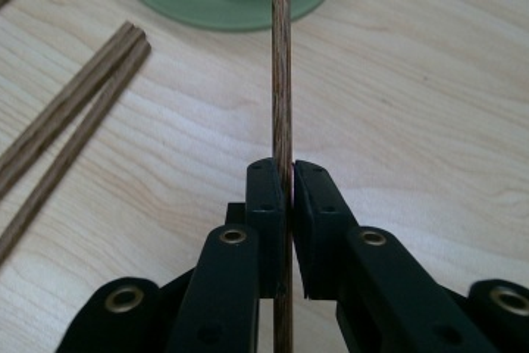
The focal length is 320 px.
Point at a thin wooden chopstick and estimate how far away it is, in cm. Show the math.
Position in the image: (2, 175)
Edges: (27, 128), (47, 146)
Size in the image = sqrt((47 - 27)**2 + (146 - 128)**2) = 27 px
Actual size ~ 1.3 cm
Depth = focal length * actual size / size in the image = 320 * 1.3 / 27 = 15.4 cm
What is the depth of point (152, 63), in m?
0.187
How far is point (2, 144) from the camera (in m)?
0.164
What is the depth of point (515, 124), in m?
0.194
